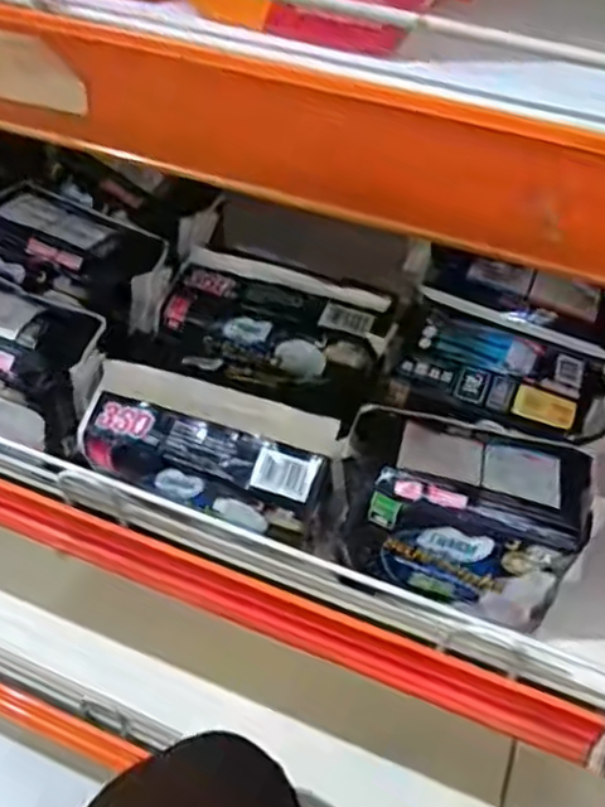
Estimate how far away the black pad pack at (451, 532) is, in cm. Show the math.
Endpoints: (341, 462), (593, 524)
Actual size ≈ 13.7 cm
Size in the image = sqrt((593 - 341)^2 + (524 - 462)^2) = 260 px
Focal length ≈ 810 px
Depth = focal length * actual size / size in the image = 810 * 13.7 / 260 = 42.7 cm
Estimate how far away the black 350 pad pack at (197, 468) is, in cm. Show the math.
Endpoints: (82, 418), (342, 495)
Actual size ≈ 15.0 cm
Size in the image = sqrt((342 - 82)^2 + (495 - 418)^2) = 271 px
Depth = focal length * actual size / size in the image = 810 * 15.0 / 271 = 44.8 cm
